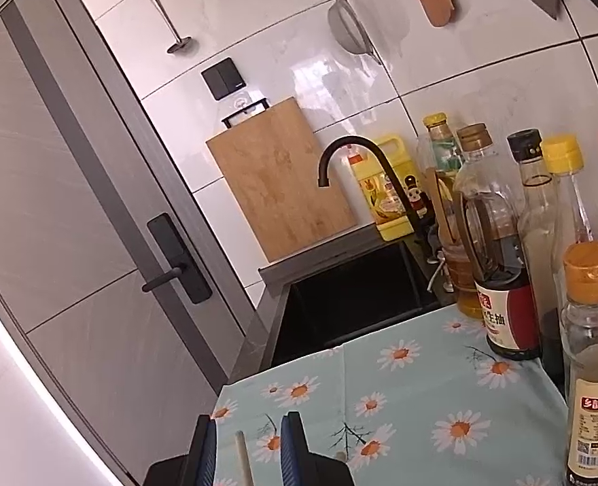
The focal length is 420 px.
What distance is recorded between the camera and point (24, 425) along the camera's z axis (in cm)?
120.9

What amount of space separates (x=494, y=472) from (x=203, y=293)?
39.73 inches

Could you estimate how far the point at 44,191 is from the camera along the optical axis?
45.21 inches

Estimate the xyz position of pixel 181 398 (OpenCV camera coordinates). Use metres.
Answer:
(-0.405, 0.532, 1.328)

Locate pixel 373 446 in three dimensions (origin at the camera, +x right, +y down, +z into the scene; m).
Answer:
(0.086, 0.214, 0.407)

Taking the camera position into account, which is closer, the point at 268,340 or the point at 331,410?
the point at 331,410

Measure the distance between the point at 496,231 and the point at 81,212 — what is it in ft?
3.79

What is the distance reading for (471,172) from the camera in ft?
1.35

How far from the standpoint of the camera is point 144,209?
1.15m

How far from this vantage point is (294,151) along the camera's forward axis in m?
1.04

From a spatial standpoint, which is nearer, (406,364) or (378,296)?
(406,364)

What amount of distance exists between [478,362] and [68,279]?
1.24 m

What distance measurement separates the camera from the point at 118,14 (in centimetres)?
97.5

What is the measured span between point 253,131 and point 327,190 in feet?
0.78

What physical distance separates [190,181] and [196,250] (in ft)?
0.66

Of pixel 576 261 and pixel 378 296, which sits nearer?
pixel 576 261

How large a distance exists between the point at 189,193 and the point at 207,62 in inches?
14.39

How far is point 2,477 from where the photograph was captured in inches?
39.83

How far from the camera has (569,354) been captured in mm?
221

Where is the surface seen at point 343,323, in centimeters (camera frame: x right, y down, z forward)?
(11.8, 20.8, 107.3)

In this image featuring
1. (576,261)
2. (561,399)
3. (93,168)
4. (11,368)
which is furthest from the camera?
(11,368)

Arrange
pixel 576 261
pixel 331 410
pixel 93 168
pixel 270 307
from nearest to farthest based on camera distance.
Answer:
pixel 576 261 < pixel 331 410 < pixel 270 307 < pixel 93 168

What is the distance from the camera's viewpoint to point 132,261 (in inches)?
47.20
